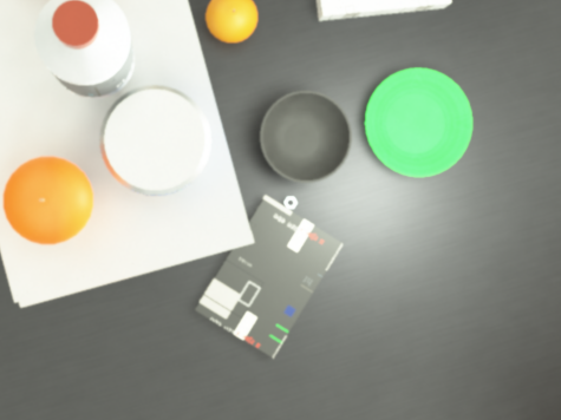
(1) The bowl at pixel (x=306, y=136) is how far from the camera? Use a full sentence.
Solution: In this image, the depth of the bowl at pixel (x=306, y=136) is roughly 131 centimetres.
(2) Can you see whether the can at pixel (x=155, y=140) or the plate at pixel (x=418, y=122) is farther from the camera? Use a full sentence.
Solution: When the can at pixel (x=155, y=140) and the plate at pixel (x=418, y=122) are compared by camera distance, the farther is the plate.
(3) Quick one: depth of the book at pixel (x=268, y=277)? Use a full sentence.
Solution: From where the picture was taken, the book at pixel (x=268, y=277) is about 129 centimetres away.
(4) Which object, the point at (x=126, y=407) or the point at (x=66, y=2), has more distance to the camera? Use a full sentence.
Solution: Between the point at (x=126, y=407) and the point at (x=66, y=2), the object deeper in the scene is the point at (x=126, y=407).
